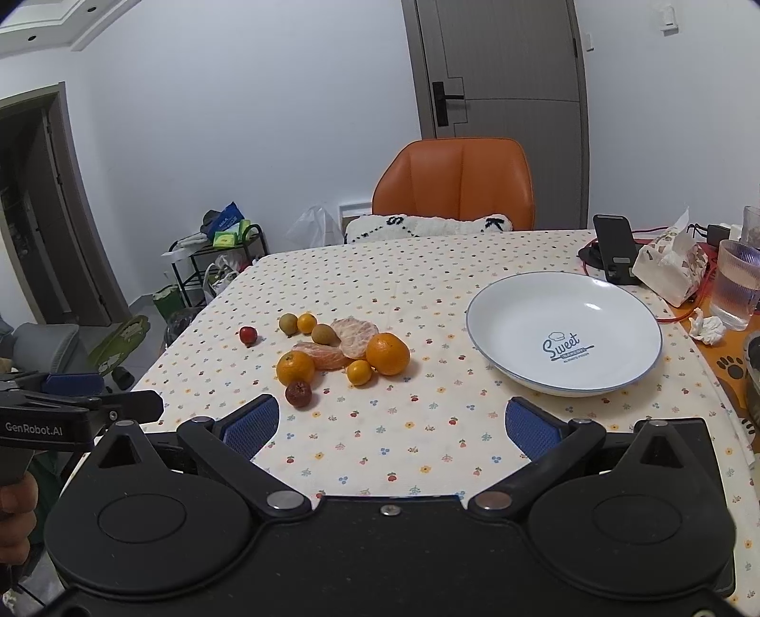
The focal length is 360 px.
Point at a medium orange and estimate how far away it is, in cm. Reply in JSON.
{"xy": [386, 350], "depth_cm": 33.1}
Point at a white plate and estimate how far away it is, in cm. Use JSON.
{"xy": [563, 332], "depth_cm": 35.3}
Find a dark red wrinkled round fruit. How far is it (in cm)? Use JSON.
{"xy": [299, 390], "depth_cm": 32.0}
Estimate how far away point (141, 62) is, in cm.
141.4
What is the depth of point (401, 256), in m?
0.603
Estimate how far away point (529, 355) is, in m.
0.334
